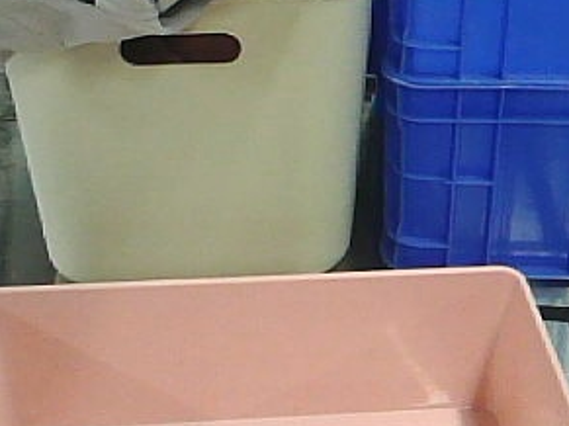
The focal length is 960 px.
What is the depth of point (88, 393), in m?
0.580
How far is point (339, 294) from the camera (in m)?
0.562
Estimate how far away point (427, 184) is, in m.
0.691
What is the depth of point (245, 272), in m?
0.700
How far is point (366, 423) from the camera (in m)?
0.592
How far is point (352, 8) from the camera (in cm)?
62.9
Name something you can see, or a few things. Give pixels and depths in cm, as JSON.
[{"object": "cream plastic basket", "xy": [251, 167], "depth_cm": 66.3}]
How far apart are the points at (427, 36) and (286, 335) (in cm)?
21.6
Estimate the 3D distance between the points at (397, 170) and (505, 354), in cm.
17.1
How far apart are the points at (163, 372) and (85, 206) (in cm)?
14.7
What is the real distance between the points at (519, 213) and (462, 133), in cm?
8.1
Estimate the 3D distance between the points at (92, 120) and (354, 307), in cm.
21.6
